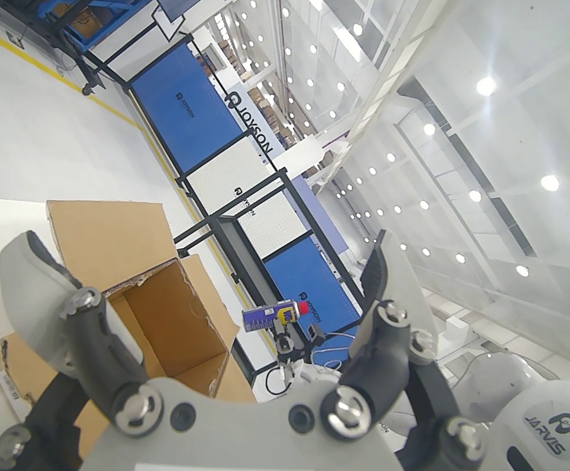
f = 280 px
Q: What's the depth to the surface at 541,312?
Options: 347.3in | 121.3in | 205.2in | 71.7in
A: 205.2in
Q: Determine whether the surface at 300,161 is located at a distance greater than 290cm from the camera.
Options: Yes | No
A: Yes
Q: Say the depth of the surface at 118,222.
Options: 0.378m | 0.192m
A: 0.378m
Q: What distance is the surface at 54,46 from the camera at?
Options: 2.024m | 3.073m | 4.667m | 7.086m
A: 2.024m
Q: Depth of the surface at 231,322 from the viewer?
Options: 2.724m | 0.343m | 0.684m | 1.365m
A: 0.684m
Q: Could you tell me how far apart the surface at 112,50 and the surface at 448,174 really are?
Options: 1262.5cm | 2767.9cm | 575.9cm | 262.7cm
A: 575.9cm
